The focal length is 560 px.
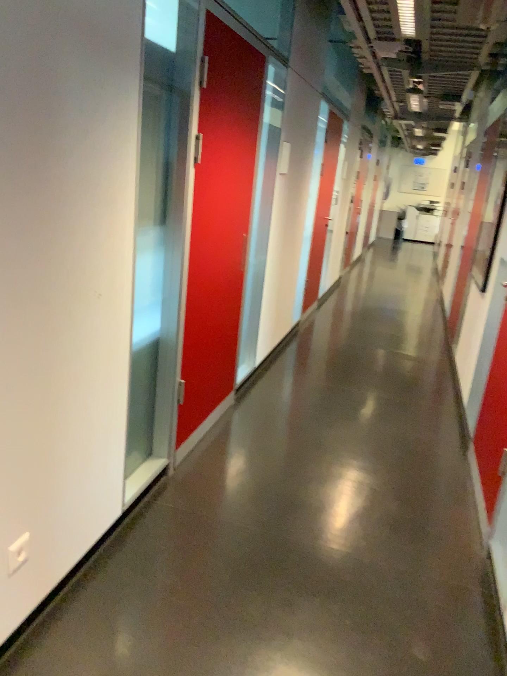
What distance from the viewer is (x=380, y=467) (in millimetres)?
3100

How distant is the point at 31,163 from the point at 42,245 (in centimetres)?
22

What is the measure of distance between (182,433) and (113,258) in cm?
131

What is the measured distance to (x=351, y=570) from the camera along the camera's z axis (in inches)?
89.1

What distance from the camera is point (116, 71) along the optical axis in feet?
5.65

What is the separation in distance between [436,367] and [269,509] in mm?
2870

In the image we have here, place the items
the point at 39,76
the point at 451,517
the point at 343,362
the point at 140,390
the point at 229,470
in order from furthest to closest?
1. the point at 343,362
2. the point at 229,470
3. the point at 451,517
4. the point at 140,390
5. the point at 39,76

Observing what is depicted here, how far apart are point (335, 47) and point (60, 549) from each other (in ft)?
14.9

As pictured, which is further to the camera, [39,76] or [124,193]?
[124,193]

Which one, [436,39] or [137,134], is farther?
[436,39]

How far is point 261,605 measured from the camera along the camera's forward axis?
2027mm

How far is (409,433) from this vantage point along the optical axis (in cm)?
357

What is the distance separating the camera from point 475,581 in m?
2.28

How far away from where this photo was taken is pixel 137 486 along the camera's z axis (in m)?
2.55

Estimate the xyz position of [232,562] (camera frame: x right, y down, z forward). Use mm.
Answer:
(-80, 922, 2234)

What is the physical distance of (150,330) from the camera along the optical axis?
100 inches

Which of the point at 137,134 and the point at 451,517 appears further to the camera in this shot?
the point at 451,517

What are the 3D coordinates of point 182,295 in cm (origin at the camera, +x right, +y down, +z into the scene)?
(-32, -16, 259)

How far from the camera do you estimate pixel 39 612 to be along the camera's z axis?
1.85 metres

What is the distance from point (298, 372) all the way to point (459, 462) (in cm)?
155

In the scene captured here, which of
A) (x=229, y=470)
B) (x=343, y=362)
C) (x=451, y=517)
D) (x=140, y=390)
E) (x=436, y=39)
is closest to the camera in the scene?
(x=140, y=390)

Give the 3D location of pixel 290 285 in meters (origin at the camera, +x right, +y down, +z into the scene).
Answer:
(0.33, -0.40, 4.89)

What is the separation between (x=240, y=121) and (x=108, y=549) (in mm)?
2142
